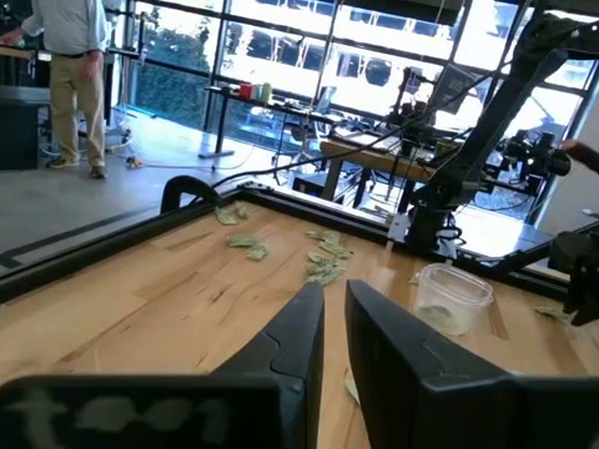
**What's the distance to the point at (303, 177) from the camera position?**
It's 2.83 m away.

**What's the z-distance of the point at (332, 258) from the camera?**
About 0.64 m.

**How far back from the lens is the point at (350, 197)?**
About 2.30 m from the camera.

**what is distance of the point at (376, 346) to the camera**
Roughly 0.08 m.

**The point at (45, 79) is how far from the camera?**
It's about 3.58 m away.

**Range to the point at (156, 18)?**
Somewhere near 4.12 m.

